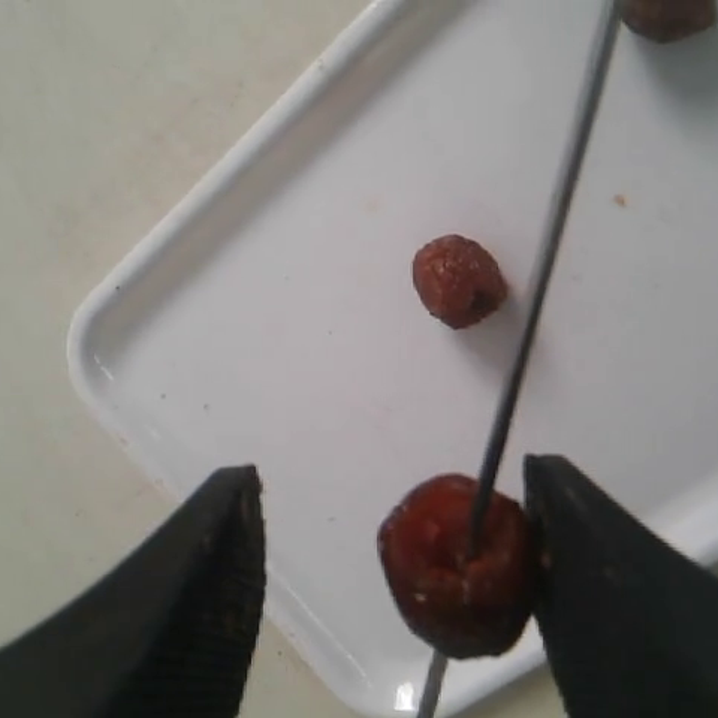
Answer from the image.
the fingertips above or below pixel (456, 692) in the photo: above
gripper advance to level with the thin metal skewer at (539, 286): 0.114 m
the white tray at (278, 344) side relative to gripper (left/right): left
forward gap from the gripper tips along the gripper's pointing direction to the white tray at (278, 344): 0.131 m
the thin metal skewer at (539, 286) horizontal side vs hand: right
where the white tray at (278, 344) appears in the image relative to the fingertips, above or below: above
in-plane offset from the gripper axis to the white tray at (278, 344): 0.036 m to the left, 0.022 m down
